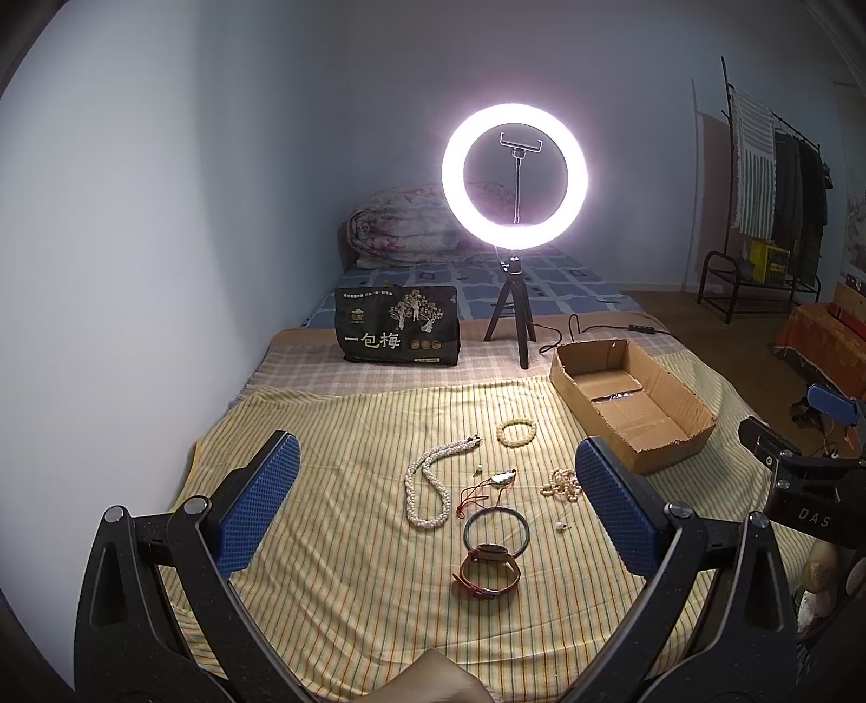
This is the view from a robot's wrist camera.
> How far into the scene is the yellow striped cloth at 350,591, counting from the camera (mm)?
260 millimeters
> How much is the width of the black bag at 383,323 (mm)?
145 millimeters
> I want to know how far the brown-strapped watch at 485,552 is from the camera. Report lengths in mm.
278 millimeters
> How big is the black bag at 383,323 along its longest side (mm)?
240 millimeters
> Between the brown-strapped watch at 485,552 and the yellow striped cloth at 350,591, what's the distance (mm)?
144 millimeters
